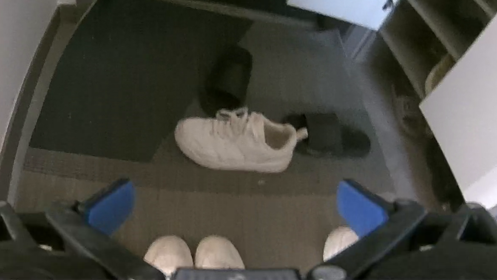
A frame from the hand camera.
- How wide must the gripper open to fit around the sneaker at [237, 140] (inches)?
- 5.6 inches
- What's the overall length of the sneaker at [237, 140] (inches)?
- 10.9 inches
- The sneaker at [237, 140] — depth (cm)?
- 69.3 centimetres
